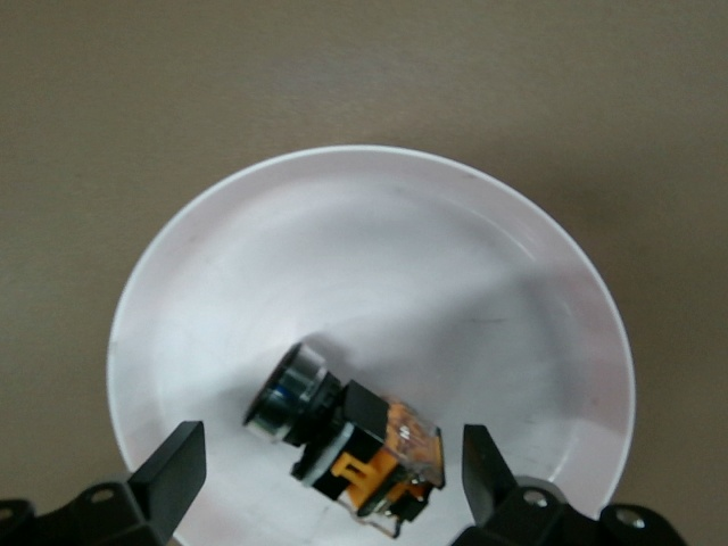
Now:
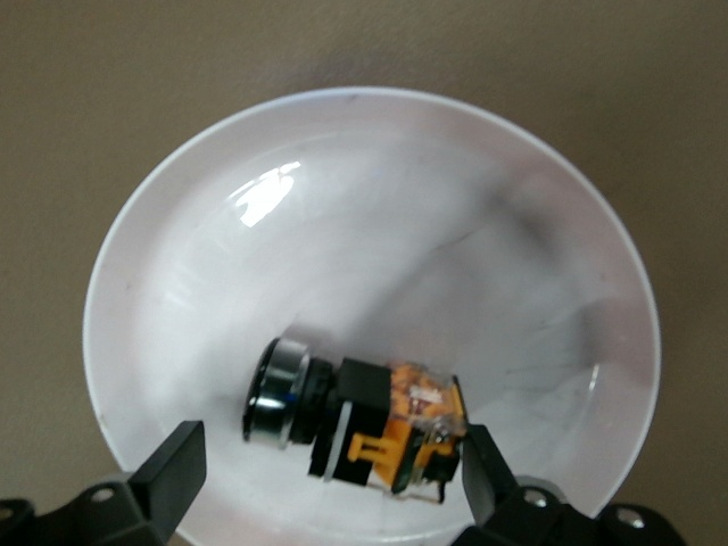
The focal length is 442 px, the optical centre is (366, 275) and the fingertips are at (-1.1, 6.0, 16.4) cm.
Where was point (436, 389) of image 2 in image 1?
[421, 435]
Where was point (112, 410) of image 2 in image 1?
[125, 340]
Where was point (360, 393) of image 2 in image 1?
[362, 418]
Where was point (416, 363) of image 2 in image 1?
[409, 405]
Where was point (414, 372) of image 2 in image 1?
[406, 413]
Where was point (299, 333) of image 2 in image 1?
[319, 344]
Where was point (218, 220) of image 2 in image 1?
[297, 216]
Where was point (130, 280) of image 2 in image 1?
[197, 234]
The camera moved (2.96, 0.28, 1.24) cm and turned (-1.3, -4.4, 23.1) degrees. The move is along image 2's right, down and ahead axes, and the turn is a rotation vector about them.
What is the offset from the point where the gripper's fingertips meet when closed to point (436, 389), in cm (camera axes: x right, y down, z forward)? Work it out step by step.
Match in image 1: (421, 435)
Lens distortion: small
Corrected for the turn = (421, 435) rotated by (1.3, 4.4, -23.1) degrees = (512, 385)
Shift in x = 512 − 436 = 76 px
Pixels from centre = 512 − 366 = 146 px
Depth = (focal length × move right − pixels from centre × move ahead) ÷ shift = (442 × 2.96 − 146 × 1.24) ÷ 76 = (1308.32 − 181.04) ÷ 76 = 1127.28 ÷ 76 = 14.8 cm
Right of the camera = (x − centre x) × depth ÷ focal length = (436 − 366) × 14.8 ÷ 442 = 2.3 cm
Down from the camera = (y − centre y) × depth ÷ focal length = (389 − 275) × 14.8 ÷ 442 = 3.8 cm
Offset = (right, down, depth) − fingertips = (2.3, 3.8, 14.8) − (-1.1, 6.0, 16.4) = (3.4, -2.2, -1.6) cm
Is that point where the fingertips would close? no
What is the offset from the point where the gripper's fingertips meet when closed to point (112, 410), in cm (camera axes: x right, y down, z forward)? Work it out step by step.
Match in image 1: (125, 340)
Lens distortion: small
Corrected for the turn = (125, 340) rotated by (1.3, 4.4, -23.1) degrees = (208, 407)
Shift in x = 208 − 112 = 96 px
Pixels from centre = 208 − 366 = -158 px
Depth = (focal length × move right − pixels from centre × move ahead) ÷ shift = (442 × 2.96 − (-158) × 1.24) ÷ 96 = (1308.32 − (-195.92)) ÷ 96 = 1504.24 ÷ 96 = 15.7 cm
Right of the camera ≈ -9.2 cm
Down from the camera ≈ 4.9 cm
Offset = (right, down, depth) − fingertips = (-9.2, 4.9, 15.7) − (-1.1, 6.0, 16.4) = (-8.1, -1.1, -0.7) cm
Is that point where the fingertips would close? no
